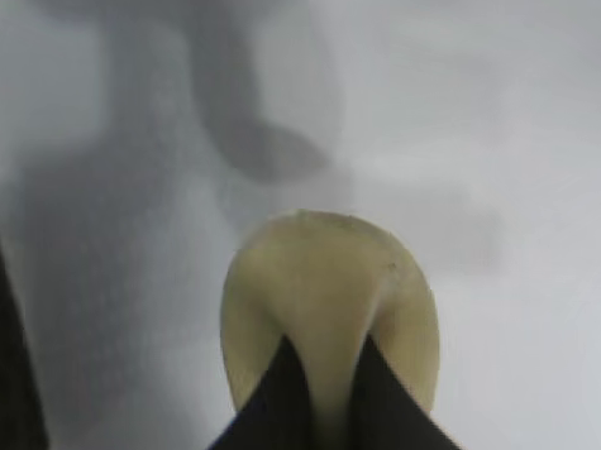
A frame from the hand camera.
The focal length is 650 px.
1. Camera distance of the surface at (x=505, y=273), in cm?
Approximately 21.6 centimetres.
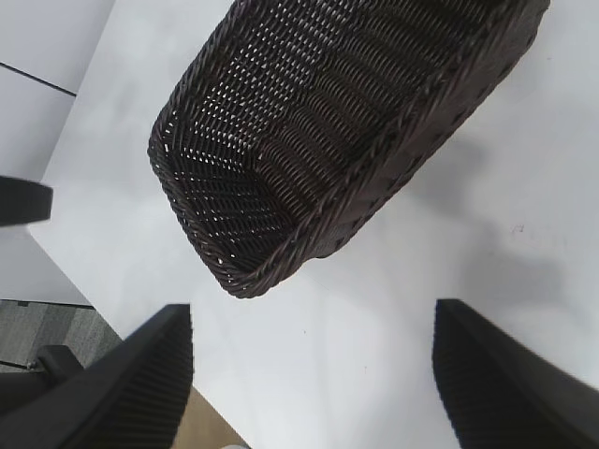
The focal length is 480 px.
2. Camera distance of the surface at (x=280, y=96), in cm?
Approximately 43.0 centimetres.
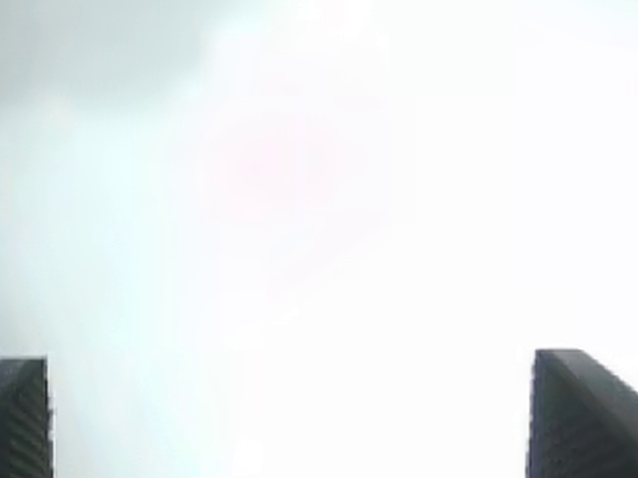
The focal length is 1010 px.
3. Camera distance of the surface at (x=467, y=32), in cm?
Approximately 25.8 centimetres.
